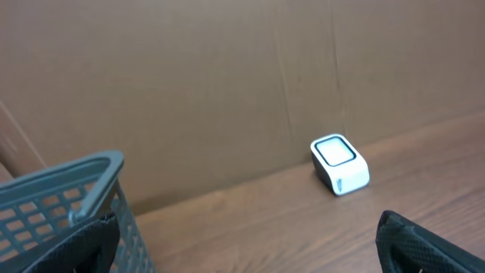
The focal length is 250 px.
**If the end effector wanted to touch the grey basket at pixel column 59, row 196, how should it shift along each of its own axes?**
left by 0.290 metres, down by 0.179 metres and forward by 0.232 metres

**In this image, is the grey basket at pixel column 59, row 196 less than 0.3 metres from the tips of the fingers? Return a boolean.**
false

